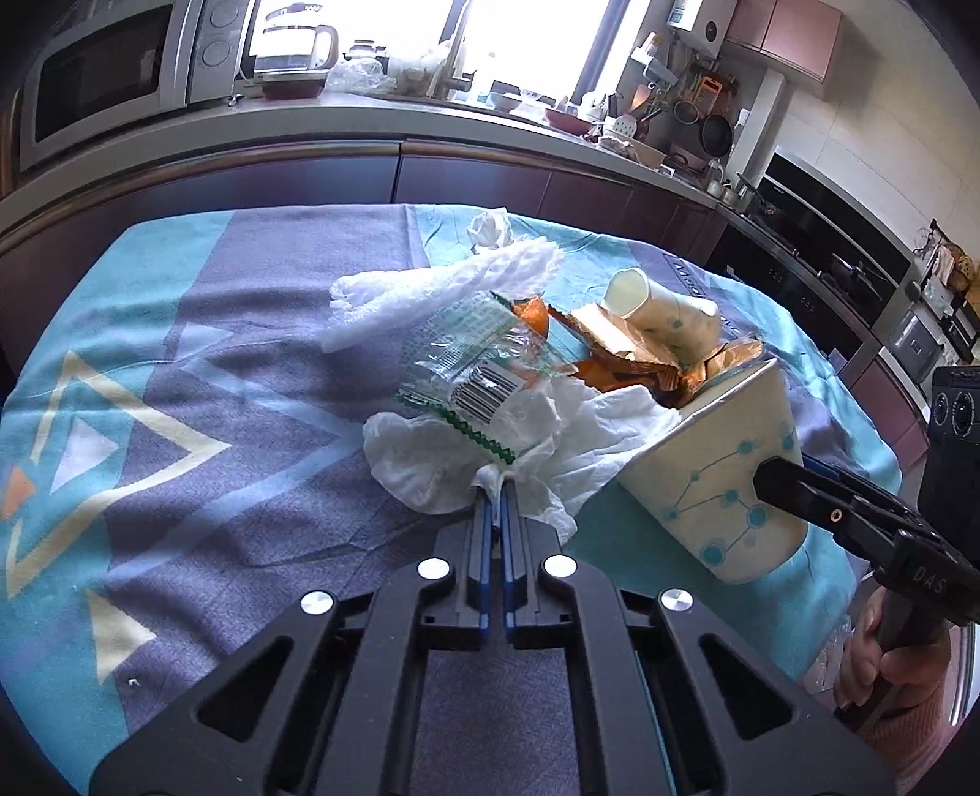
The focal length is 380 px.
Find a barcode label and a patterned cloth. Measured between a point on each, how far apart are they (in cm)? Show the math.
Barcode label: at (488, 385), depth ≈ 13.1 cm
Patterned cloth: at (188, 482), depth ≈ 10.5 cm
Offset in the image plane ≈ 11.9 cm
Depth offset = 13.1 − 10.5 = 2.6 cm
Distance = √(offset in the image plane² + depth offset²) = √(11.9² + 2.6²) = 12.2 cm
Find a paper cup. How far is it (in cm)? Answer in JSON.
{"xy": [692, 482], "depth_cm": 13.3}
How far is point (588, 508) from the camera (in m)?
0.155
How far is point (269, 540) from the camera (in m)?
0.106
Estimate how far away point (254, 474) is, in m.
0.120
